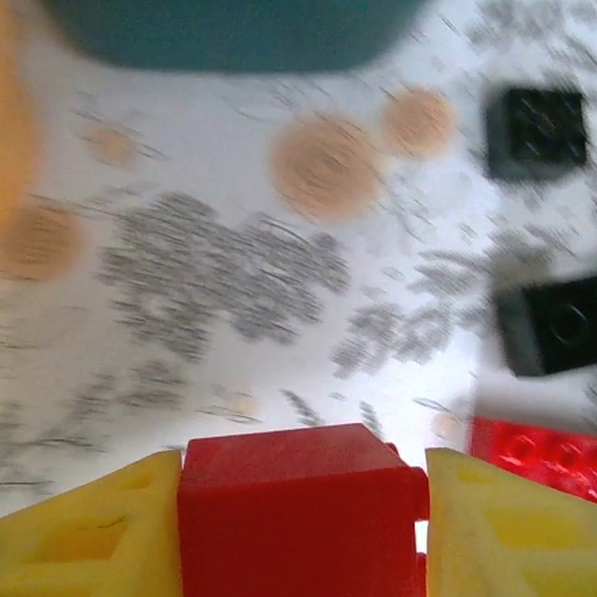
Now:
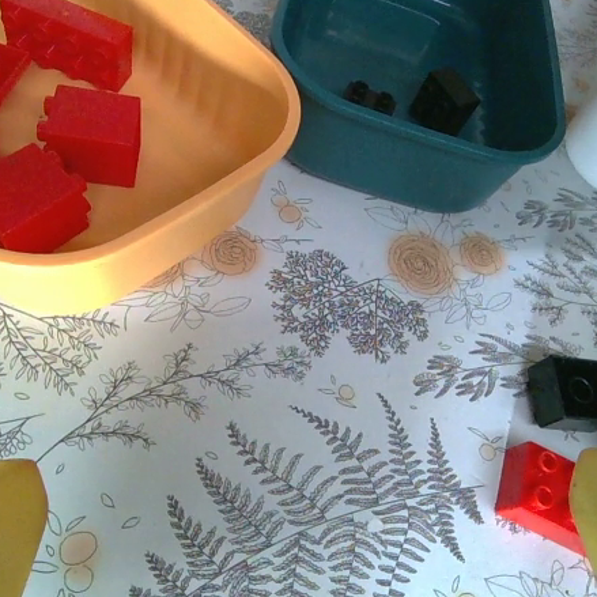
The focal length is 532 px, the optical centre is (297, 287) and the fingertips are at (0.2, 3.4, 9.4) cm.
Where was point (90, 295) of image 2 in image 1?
out of view
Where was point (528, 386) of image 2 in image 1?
[498, 319]
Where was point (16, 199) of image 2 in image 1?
out of view
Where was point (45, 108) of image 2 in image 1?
out of view
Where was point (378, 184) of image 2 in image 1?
[236, 56]
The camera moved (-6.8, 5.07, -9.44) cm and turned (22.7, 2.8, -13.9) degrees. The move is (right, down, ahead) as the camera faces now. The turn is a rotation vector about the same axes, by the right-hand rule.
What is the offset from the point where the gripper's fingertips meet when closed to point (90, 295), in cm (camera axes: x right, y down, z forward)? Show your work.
Same point in image 1: out of view, so can't triangulate
Depth ≈ 21.4 cm
Right of the camera = (x − centre x) × depth / focal length = (90 − 297) × 21.4 / 532 = -8.3 cm
Down from the camera = (y − centre y) × depth / focal length = (295 − 287) × 21.4 / 532 = 0.3 cm
Offset = (right, down, depth) − fingertips = (-8.3, 0.3, 21.4) − (0.2, 3.4, 9.4) = (-8.5, -3.1, 12.0) cm
Between the fingers? no
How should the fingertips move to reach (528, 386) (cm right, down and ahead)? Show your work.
Same point in image 1: (498, 319)
Lens distortion: small
Without the rotation = (498, 319) rotated by (-22.7, -2.8, 13.9) degrees = (450, 596)
Shift in y = 596 − 386 = 210 px
Pixels from centre = 596 − 287 = 309 px
Depth = (focal length × move down − pixels from centre × move ahead) / shift = (532 × 5.07 − 309 × (-9.44)) / 210 = (2697.24 − (-2916.96)) / 210 = 5614.2 / 210 = 26.7 cm
Right of the camera ≈ 11.8 cm
Down from the camera ≈ 5.0 cm
Offset = (right, down, depth) − fingertips = (11.8, 5.0, 26.7) − (0.2, 3.4, 9.4) = (11.6, 1.6, 17.3) cm
Between the fingers? no
